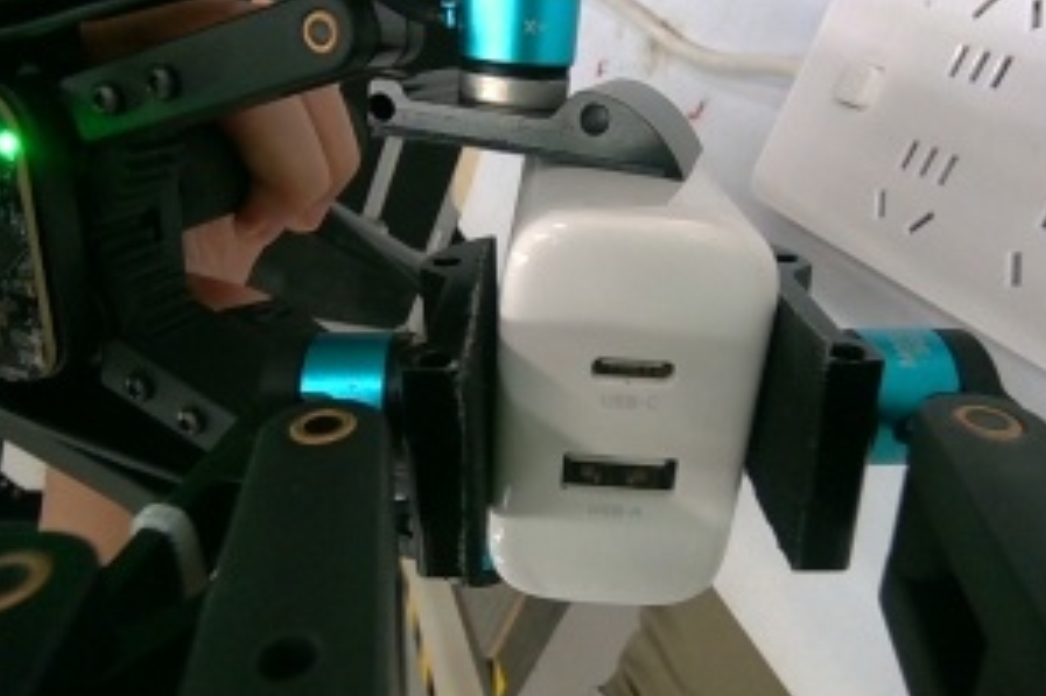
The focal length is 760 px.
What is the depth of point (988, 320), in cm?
17.4
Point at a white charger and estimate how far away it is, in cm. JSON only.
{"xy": [641, 281], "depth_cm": 8.6}
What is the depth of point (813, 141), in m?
0.23
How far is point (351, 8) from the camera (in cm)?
9.9
